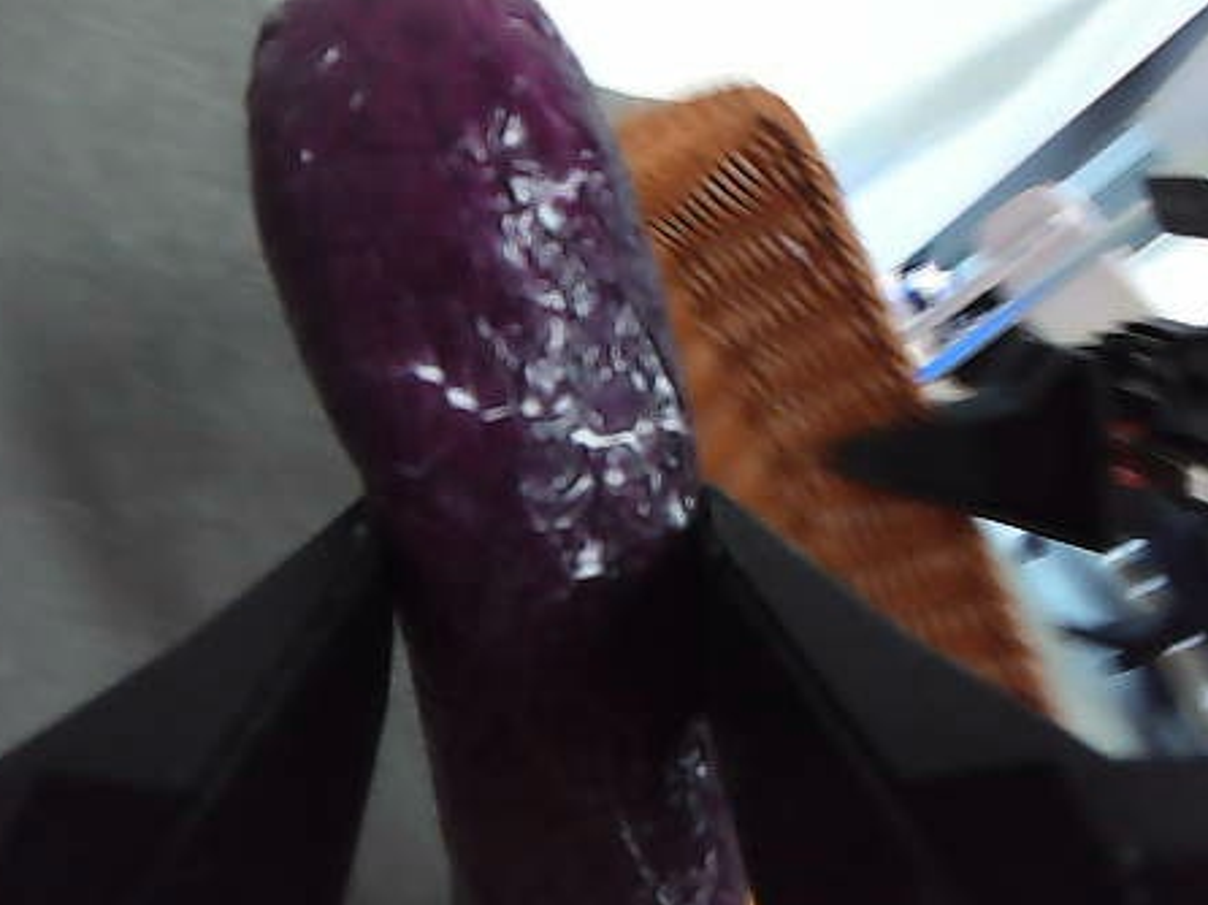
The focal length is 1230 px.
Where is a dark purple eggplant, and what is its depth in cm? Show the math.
Pixel: (448, 212)
Opposite edges: (367, 494), (685, 402)
Span in the image = √((685 − 367)² + (494 − 402)²) = 331 px
Physical span ≈ 3.0 cm
Distance from the camera = focal length × physical span ÷ span in the image = 1230 × 3.0 ÷ 331 = 11.1 cm
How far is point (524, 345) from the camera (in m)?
0.105
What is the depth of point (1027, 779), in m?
0.061
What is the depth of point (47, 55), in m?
0.634
